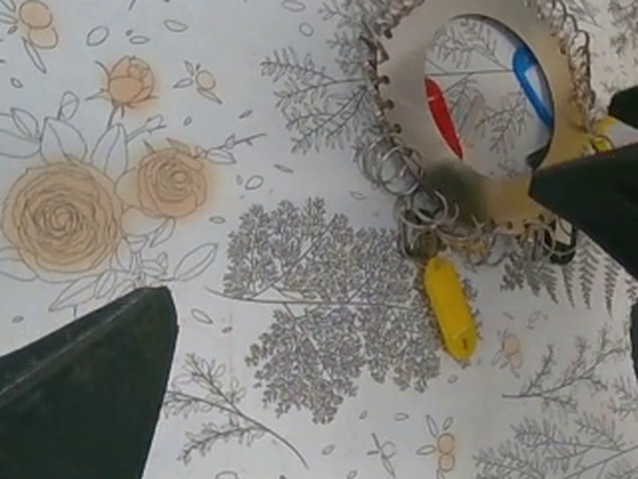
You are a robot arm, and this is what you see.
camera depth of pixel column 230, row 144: 31.2 cm
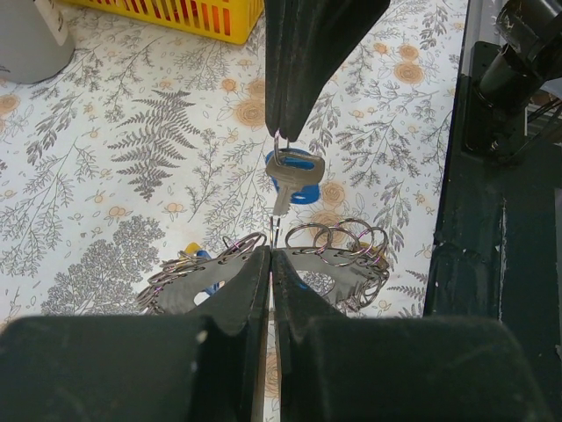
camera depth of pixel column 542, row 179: 39.3 cm
